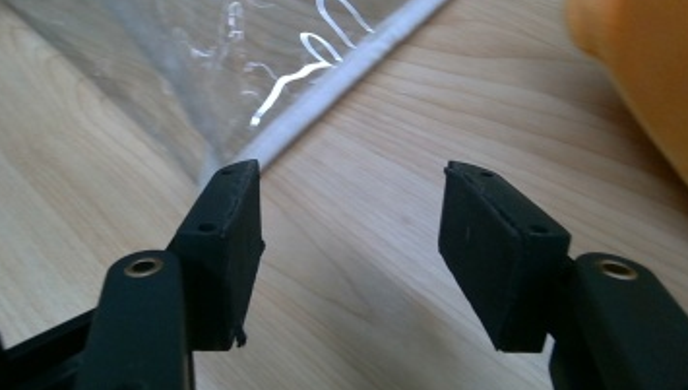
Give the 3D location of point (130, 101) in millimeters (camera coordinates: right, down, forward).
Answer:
(-95, -41, 179)

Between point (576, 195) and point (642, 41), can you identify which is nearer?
point (642, 41)

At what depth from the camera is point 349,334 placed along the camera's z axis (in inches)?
4.83

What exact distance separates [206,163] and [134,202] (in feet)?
0.097

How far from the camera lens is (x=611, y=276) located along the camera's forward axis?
0.068 meters

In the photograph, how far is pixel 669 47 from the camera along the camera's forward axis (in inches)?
4.23

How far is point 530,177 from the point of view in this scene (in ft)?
0.477

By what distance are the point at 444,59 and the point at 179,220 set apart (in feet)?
0.408

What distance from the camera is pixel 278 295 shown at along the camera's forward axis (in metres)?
0.130

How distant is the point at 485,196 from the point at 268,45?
0.142 metres

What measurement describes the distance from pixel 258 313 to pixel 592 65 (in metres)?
0.157

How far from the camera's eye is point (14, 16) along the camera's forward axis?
0.223 m

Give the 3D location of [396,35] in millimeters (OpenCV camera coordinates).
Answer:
(22, -67, 178)

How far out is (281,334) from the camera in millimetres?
124

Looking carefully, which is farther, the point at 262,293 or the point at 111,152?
the point at 111,152

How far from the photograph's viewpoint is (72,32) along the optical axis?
21.0 cm

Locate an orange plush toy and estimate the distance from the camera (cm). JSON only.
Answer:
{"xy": [673, 65], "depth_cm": 10.8}
